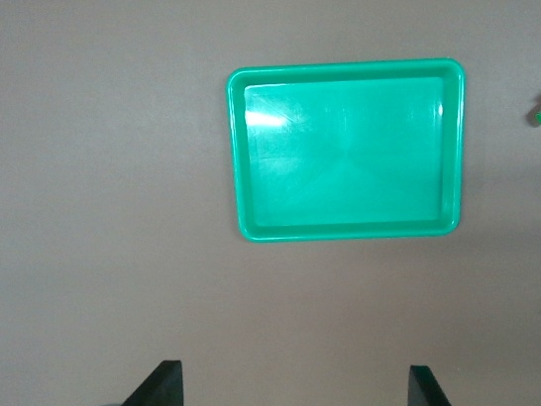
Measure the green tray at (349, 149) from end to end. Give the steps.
True size ≈ 33.1 cm
Endpoints: (234, 156), (460, 146)
Size in pixels = sqrt((460 - 234)^2 + (156 - 146)^2) = 226 px
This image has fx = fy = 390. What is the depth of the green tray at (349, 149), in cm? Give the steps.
Distance from the camera = focal length * true size / size in pixels = 390 * 33.1 / 226 = 57.1 cm
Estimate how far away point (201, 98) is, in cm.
56.4
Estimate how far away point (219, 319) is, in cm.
65.0
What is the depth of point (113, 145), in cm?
58.1
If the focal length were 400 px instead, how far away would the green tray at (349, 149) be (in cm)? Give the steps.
Distance from the camera = focal length * true size / size in pixels = 400 * 33.1 / 226 = 58.6 cm
